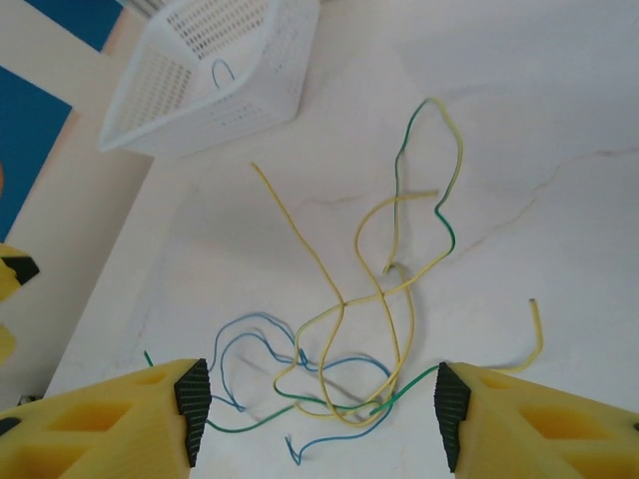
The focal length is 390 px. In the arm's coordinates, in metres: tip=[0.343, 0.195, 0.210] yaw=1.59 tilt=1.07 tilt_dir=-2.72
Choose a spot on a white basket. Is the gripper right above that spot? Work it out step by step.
White basket: pixel (181, 124)
Going straight down, the gripper lands at: (511, 414)
Error right in the picture: about -0.282 m
Error up in the picture: about 0.318 m
Picture right, in the arm's axes = (cos(yaw), sin(yaw)) = (cos(1.59), sin(1.59)) = (-0.019, 1.000)
Picture up, in the arm's axes = (-sin(yaw), cos(yaw)) = (-1.000, -0.019)
Move = error right * picture right + error up * picture up = -0.282 * (-0.019, 1.000) + 0.318 * (-1.000, -0.019) = (-0.313, -0.288) m
New position = tip + move = (0.343, 0.195) + (-0.313, -0.288) = (0.030, -0.093) m
Distance to move = sqrt((-0.313)^2 + (-0.288)^2) = 0.425 m
Lined up (within 0.02 m)? 0.425 >= 0.02, so no
